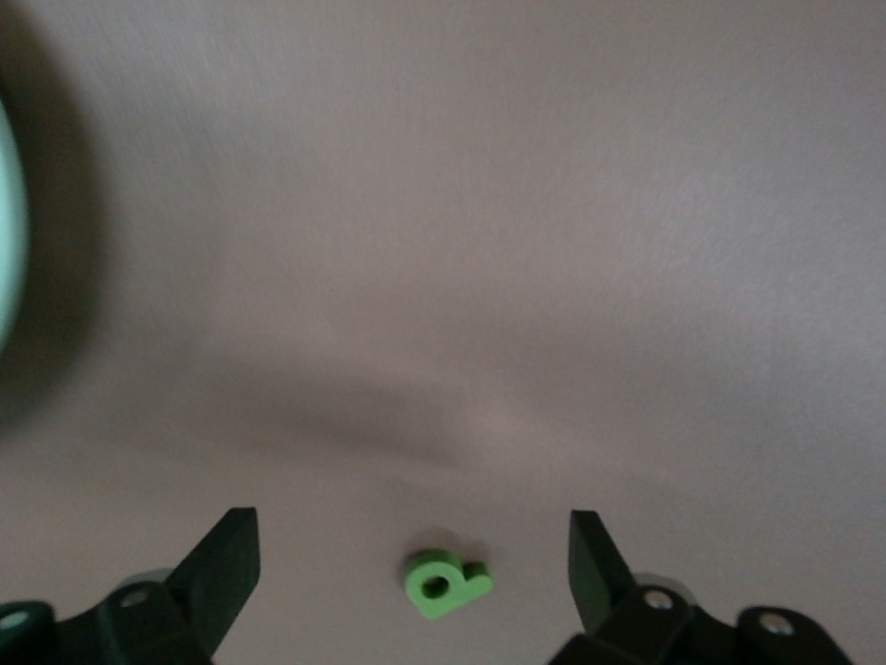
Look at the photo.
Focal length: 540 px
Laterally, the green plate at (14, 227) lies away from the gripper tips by 0.113 m left.
